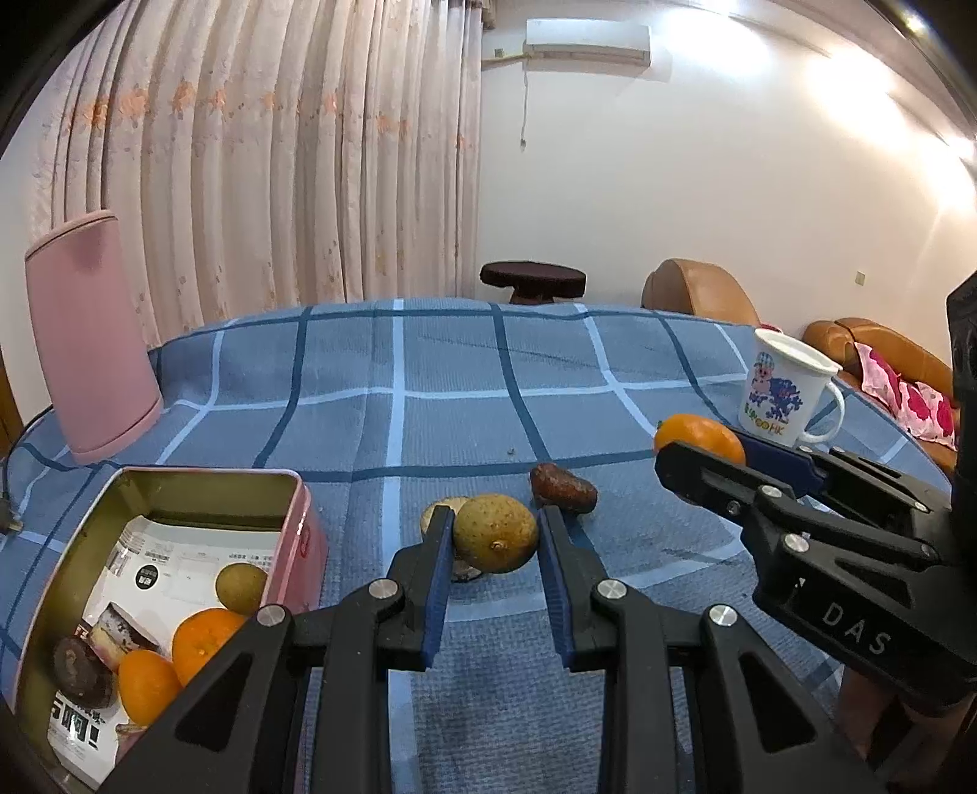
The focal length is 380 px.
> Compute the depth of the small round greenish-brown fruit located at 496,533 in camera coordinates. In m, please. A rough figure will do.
0.10 m.
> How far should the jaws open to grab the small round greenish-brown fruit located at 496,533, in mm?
25 mm.
